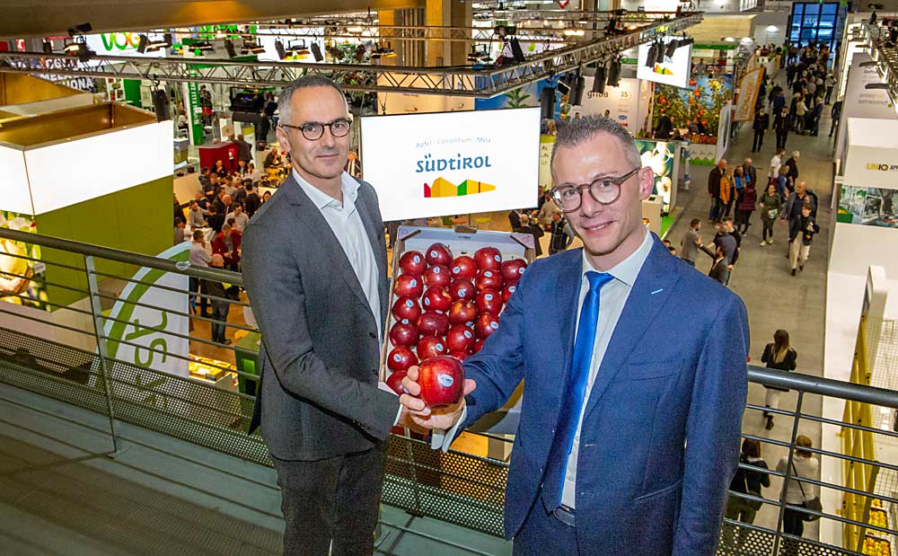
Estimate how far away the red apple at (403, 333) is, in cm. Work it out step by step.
Edges: (389, 334), (418, 334)
True size: about 11.3 cm
Size in pixels = 418 - 389 = 29 px
Focal length: about 770 px
Depth = focal length * true size / size in pixels = 770 * 11.3 / 29 = 300.0 cm
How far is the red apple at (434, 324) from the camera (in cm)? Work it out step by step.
Edges: (417, 323), (448, 323)
True size: about 12.2 cm
Size in pixels = 448 - 417 = 31 px
Depth = focal length * true size / size in pixels = 770 * 12.2 / 31 = 303.0 cm
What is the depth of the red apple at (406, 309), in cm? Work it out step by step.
Edges: (391, 310), (421, 310)
True size: about 11.8 cm
Size in pixels = 421 - 391 = 30 px
Depth = focal length * true size / size in pixels = 770 * 11.8 / 30 = 302.9 cm
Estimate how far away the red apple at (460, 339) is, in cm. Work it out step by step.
Edges: (445, 339), (475, 339)
True size: about 11.3 cm
Size in pixels = 475 - 445 = 30 px
Depth = focal length * true size / size in pixels = 770 * 11.3 / 30 = 290.0 cm
